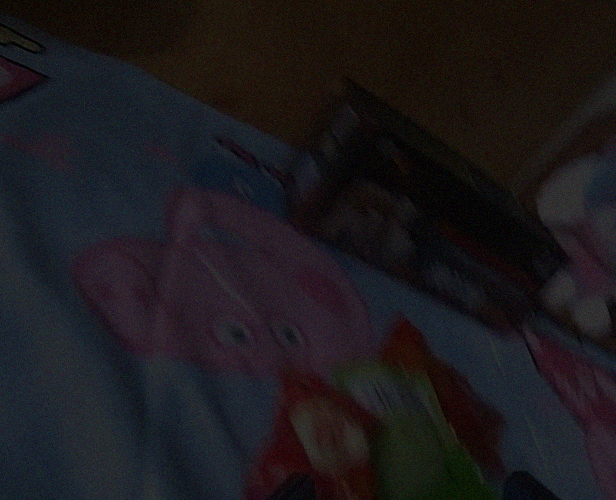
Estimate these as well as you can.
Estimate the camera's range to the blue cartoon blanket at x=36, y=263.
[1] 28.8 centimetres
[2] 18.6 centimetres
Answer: [2] 18.6 centimetres
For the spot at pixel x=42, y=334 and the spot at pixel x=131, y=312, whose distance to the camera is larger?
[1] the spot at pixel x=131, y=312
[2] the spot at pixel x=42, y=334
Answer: [1] the spot at pixel x=131, y=312
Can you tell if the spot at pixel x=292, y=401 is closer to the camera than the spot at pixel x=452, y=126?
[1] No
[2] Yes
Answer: [2] Yes
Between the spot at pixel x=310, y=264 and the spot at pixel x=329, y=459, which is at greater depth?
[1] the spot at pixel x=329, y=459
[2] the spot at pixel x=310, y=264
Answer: [2] the spot at pixel x=310, y=264
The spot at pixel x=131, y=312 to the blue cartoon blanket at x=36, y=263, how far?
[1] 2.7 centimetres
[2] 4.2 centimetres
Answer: [2] 4.2 centimetres
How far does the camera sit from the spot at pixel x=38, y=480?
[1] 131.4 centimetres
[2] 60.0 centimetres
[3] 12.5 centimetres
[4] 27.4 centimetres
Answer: [3] 12.5 centimetres
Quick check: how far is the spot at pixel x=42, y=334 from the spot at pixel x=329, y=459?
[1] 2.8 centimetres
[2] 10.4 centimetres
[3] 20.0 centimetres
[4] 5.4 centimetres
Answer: [2] 10.4 centimetres
